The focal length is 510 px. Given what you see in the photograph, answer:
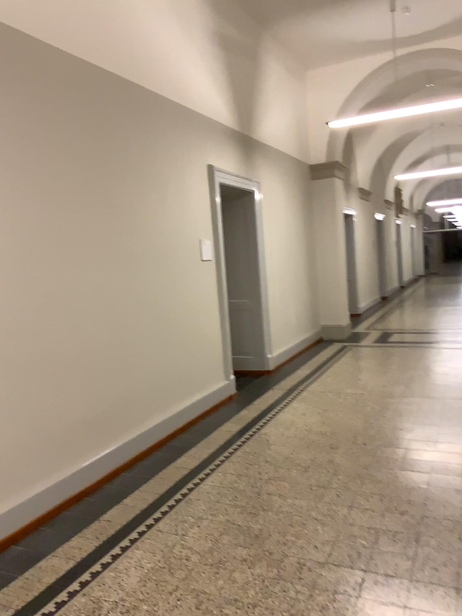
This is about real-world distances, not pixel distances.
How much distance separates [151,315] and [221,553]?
222cm

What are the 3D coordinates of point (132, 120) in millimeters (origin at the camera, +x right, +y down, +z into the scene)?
(-809, -1501, 4238)

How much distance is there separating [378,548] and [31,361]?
224 centimetres

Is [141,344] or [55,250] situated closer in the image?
[55,250]

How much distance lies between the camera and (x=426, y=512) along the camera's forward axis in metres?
2.87

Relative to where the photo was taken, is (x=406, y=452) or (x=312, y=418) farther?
(x=312, y=418)

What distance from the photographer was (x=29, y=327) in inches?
124

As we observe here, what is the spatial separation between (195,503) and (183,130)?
11.4 ft

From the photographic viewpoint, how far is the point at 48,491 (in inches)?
126

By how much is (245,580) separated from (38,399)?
166 centimetres

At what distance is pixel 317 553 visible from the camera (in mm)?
2570

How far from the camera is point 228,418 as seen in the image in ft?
15.7

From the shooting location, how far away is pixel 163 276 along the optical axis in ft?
15.0

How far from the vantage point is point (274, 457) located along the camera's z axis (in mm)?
3787

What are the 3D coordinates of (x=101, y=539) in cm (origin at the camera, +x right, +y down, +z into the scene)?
(-71, 131, 281)

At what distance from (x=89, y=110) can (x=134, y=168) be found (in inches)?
24.8

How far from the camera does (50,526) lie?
2.98 meters

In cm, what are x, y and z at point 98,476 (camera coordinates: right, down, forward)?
(-92, 123, 359)

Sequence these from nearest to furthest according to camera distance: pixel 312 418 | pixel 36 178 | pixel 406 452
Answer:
pixel 36 178
pixel 406 452
pixel 312 418

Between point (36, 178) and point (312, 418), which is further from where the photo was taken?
point (312, 418)

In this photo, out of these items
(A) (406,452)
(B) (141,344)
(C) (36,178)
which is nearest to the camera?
(C) (36,178)

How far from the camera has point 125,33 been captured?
4.20 m

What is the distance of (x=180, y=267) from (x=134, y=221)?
77 centimetres
